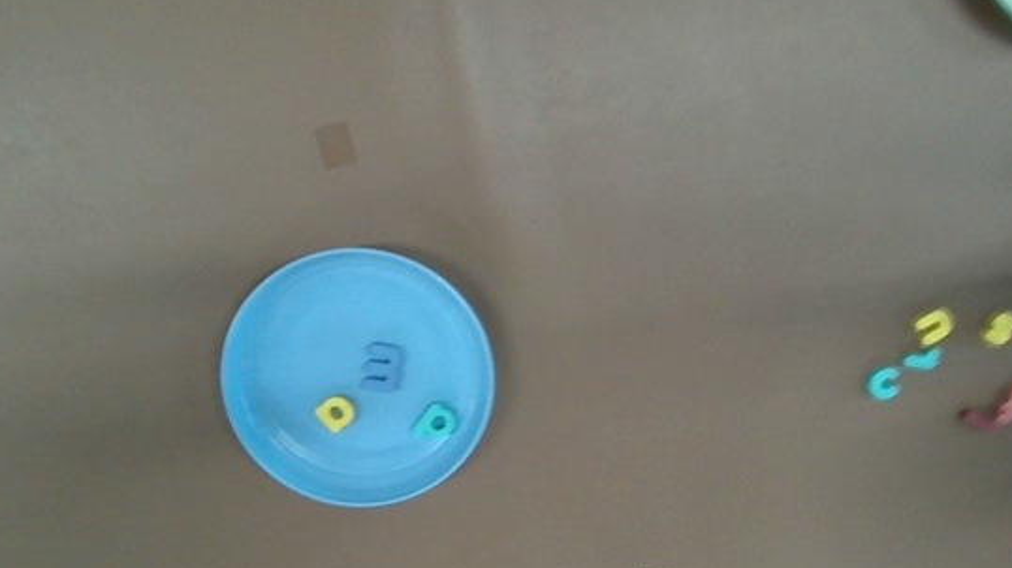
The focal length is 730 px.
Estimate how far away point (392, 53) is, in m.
0.504
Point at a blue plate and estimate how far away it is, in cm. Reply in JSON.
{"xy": [363, 326], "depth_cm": 54.2}
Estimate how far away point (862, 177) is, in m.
0.536
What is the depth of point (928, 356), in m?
0.564
